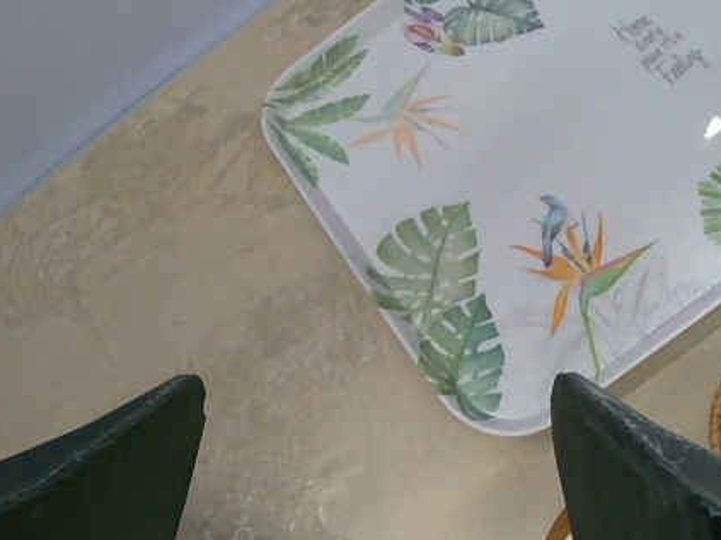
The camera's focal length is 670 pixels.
Q1. Estimate how far pixel (711, 109) lies from pixel (288, 201) in the physical scene. [centimetres]
A1. approx 27.4 centimeters

Q2. Could you tell me how far apart pixel (294, 517) and pixel (387, 113) really are, in centimetres?
A2. Looks like 26.5 centimeters.

Q3. Tell me the distance from the camera to pixel (711, 109). [centimetres]
A3. Close to 37.4 centimeters.

Q4. What's the distance from my viewpoint to pixel (288, 201), in centimetres?
A4. 46.2 centimeters.

Q5. How far is pixel (387, 113) from me, looking through this camera, in centimetres?
A5. About 45.4 centimeters.

Q6. Depth to pixel (500, 402), please. [centimetres]
A6. The depth is 36.3 centimeters.

Q7. Does the gap between the lens and pixel (687, 242) exceed 10 centimeters? True or false?
A7. true

Q8. Give me the depth of pixel (294, 517). [centimetres]
A8. It's about 38.4 centimeters away.

